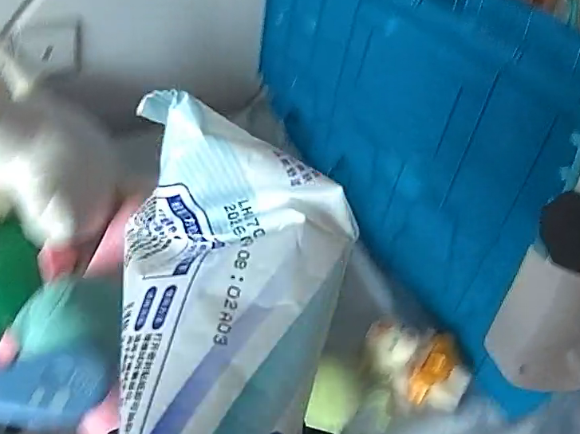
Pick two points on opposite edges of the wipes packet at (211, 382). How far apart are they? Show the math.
Actual size ≈ 3.3 cm
Opposite edges: (121, 373), (309, 392)
Apparent size = √((309 - 121)² + (392 - 373)²) = 189 px
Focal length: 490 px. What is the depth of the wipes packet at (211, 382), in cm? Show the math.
Depth = focal length · actual size / apparent size = 490 · 3.3 / 189 = 8.6 cm
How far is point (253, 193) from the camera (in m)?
0.09
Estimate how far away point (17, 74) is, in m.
0.42
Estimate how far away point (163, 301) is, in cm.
8.7
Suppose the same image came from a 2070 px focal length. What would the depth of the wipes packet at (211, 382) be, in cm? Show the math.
Depth = focal length · actual size / apparent size = 2070 · 3.3 / 189 = 36.1 cm
